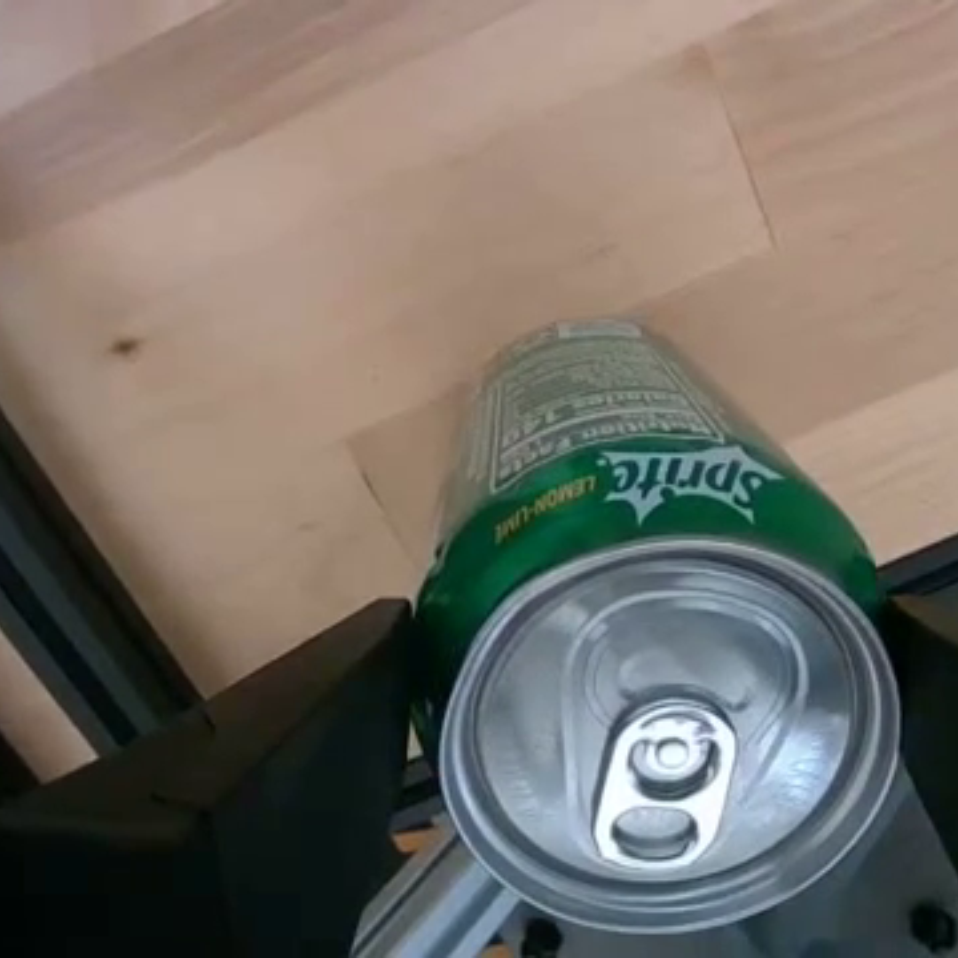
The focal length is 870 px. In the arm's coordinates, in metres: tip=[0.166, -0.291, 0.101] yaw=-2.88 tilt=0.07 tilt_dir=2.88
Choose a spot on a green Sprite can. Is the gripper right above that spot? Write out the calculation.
Green Sprite can: at (624, 490)
Where the gripper would land: (643, 637)
Offset right in the image ≈ -0.004 m
Offset up in the image ≈ 0.023 m
Image right, in the arm's axes = (cos(yaw), sin(yaw)) = (cos(-2.88), sin(-2.88)) = (-0.966, -0.259)
Image up, in the arm's axes = (-sin(yaw), cos(yaw)) = (0.259, -0.966)
Move = offset right · image right + offset up · image up = -0.004 · (-0.966, -0.259) + 0.023 · (0.259, -0.966) = (0.010, -0.021) m
New position = tip + move = (0.166, -0.291) + (0.010, -0.021) = (0.176, -0.312) m
Distance to move = √(0.010² + (-0.021)²) = 0.023 m
Lined up (within 0.02 m)? 0.023 ≥ 0.02, so no
